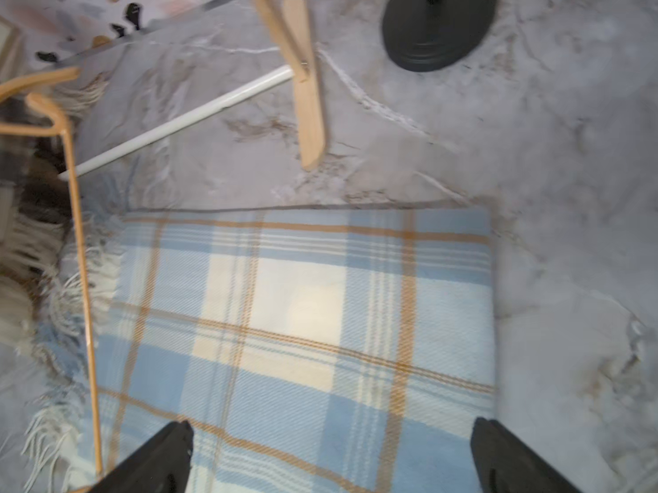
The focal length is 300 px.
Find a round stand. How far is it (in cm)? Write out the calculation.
Pixel: (431, 30)
Endpoints: (382, 35), (484, 35)
Size in pixels = 484 - 382 = 102 px
True size ~ 9.5 cm
Distance = focal length * true size / size in pixels = 300 * 9.5 / 102 = 27.9 cm
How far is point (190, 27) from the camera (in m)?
0.449
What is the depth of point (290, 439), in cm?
26.6
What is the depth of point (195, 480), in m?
0.295
